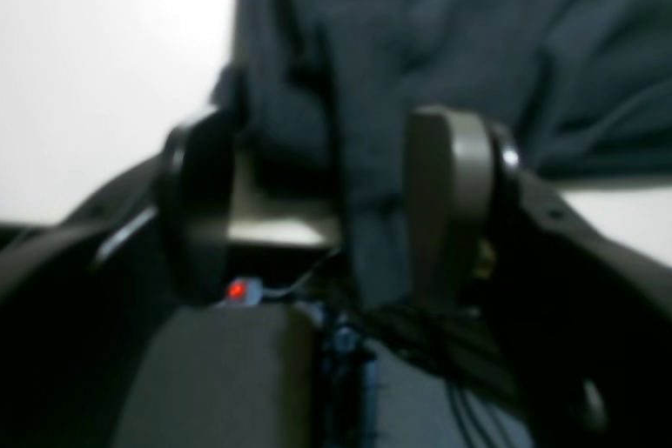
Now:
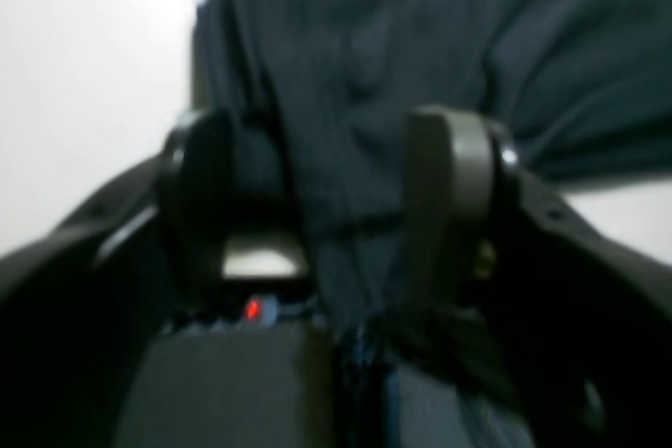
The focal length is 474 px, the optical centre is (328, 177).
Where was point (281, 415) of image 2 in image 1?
[257, 397]
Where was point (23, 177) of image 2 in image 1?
[50, 131]
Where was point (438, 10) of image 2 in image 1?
out of view
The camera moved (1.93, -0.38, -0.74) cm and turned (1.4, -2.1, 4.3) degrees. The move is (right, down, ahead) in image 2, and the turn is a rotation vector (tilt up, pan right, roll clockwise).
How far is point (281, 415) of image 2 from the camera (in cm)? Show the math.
Same point in image 1: (257, 397)
Lens distortion: small
With the camera's turn undone = (257, 397) rotated by (-1.4, 2.1, -4.3) degrees = (291, 414)
Disparity in x = 291 - 281 = 10 px
Pixels from centre = 291 - 328 = -37 px
Depth = (focal length × move right - pixels from centre × move ahead) / disparity = (474 × 1.93 - (-37) × (-0.74)) / 10 = (914.82 - 27.38) / 10 = 887.44 / 10 = 88.7 cm
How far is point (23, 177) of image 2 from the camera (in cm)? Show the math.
Same point in image 1: (50, 131)
Lens distortion: small
With the camera's turn undone = (50, 131) rotated by (-1.4, 2.1, -4.3) degrees = (71, 163)
Disparity in x = 71 - 23 = 48 px
Pixels from centre = 71 - 328 = -257 px
Depth = (focal length × move right - pixels from centre × move ahead) / disparity = (474 × 1.93 - (-257) × (-0.74)) / 48 = (914.82 - 190.18) / 48 = 724.64 / 48 = 15.1 cm
